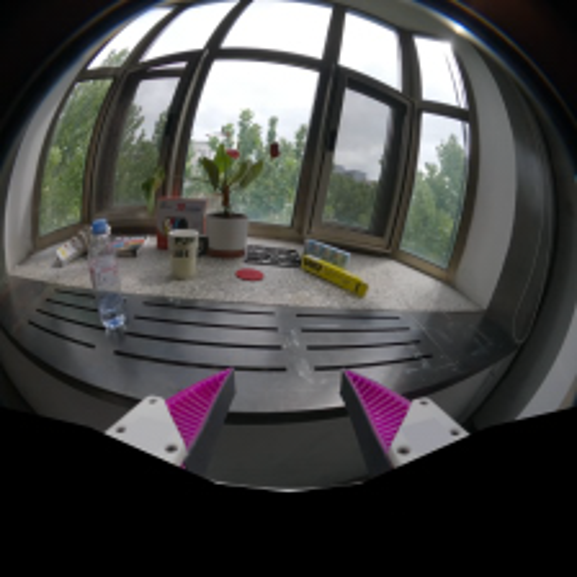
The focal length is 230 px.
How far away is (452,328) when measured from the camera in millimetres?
579

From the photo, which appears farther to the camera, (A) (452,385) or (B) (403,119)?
(B) (403,119)

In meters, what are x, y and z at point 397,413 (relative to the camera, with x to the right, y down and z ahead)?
(0.054, 0.063, 0.089)

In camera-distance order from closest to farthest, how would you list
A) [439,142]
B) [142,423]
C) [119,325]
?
1. [142,423]
2. [119,325]
3. [439,142]

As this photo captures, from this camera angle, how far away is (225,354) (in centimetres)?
36.8

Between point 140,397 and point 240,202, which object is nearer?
point 140,397

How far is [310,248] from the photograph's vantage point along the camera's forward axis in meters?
0.919

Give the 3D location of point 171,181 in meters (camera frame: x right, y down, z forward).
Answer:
(-0.600, -0.541, 0.942)

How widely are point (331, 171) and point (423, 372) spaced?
3.332 ft

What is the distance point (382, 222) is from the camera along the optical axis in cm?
126.0

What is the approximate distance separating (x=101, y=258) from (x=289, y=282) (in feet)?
1.744

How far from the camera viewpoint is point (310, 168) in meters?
1.096

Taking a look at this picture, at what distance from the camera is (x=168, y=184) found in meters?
0.917

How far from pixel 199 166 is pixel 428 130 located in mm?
1420

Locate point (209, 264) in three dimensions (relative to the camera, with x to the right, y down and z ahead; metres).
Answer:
(-0.270, -0.081, 0.737)

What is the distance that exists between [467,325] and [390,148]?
1.094 meters

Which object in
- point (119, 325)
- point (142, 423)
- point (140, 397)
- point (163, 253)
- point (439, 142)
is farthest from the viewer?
point (439, 142)

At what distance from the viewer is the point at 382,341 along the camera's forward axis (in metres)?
0.477

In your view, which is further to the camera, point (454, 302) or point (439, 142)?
point (439, 142)

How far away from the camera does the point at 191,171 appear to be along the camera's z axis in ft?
3.310

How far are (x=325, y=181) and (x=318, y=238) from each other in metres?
0.309

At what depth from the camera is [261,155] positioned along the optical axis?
1045mm

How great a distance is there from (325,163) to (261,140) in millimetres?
366
